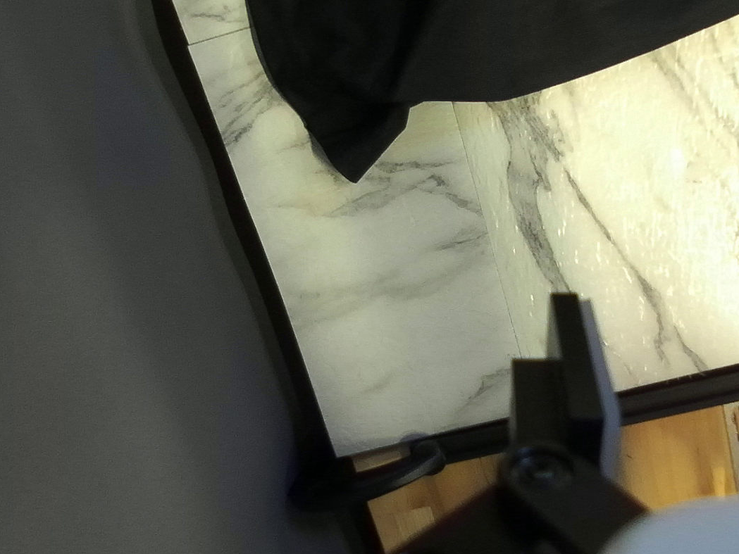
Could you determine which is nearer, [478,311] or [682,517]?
[682,517]

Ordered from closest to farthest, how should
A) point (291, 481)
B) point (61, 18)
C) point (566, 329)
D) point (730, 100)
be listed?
point (566, 329)
point (61, 18)
point (730, 100)
point (291, 481)

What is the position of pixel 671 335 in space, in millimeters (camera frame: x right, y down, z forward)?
(215, 41, 528)

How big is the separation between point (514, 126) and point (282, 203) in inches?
6.54

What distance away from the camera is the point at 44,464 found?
355mm

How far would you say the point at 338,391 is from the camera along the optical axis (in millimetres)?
581

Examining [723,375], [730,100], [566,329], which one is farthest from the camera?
[723,375]

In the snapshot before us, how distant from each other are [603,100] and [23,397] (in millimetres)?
370

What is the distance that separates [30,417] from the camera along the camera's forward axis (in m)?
0.354

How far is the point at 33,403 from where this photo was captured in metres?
0.358

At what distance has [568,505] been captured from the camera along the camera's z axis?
0.315 feet

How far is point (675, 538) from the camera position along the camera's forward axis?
0.073 m

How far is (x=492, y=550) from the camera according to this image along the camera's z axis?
97mm

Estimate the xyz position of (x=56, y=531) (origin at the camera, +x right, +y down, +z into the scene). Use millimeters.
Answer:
(-134, 111, 352)

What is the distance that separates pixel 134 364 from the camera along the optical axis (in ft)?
1.414

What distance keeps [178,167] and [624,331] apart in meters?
0.318

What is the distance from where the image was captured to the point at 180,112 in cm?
53.1

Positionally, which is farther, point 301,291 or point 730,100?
point 301,291

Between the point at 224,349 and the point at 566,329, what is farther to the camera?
the point at 224,349

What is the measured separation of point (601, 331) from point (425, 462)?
0.160m

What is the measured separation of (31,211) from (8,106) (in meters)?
0.049

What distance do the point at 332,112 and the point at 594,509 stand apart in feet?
1.479

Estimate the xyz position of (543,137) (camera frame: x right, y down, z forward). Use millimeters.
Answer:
(115, -92, 508)
